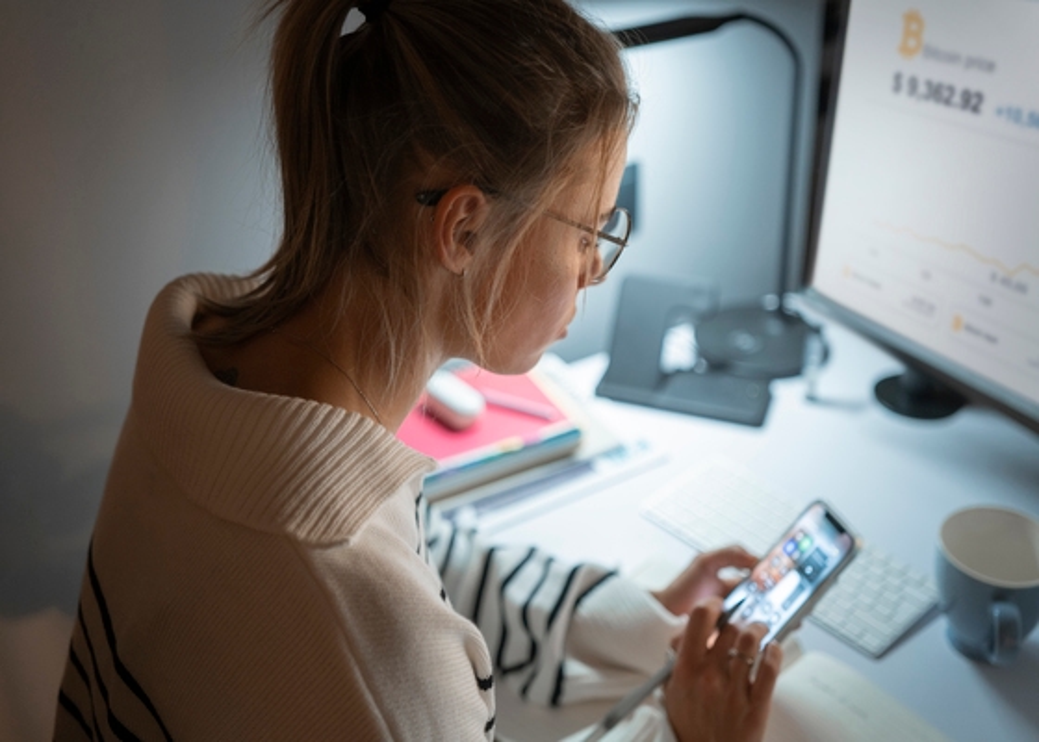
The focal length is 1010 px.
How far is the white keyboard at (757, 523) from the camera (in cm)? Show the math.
Endpoints: (675, 480), (915, 626)
Physical span: about 27.2 cm
Span in pixels = sqrt((915 - 675)^2 + (626 - 480)^2) = 281 px
Distance = focal length * physical span / span in pixels = 1010 * 27.2 / 281 = 97.8 cm
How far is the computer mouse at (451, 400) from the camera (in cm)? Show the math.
Endpoints: (427, 382), (479, 418)
Physical span: about 6.8 cm
Span in pixels = sqrt((479 - 427)^2 + (418 - 382)^2) = 63 px
Distance = focal length * physical span / span in pixels = 1010 * 6.8 / 63 = 109.0 cm
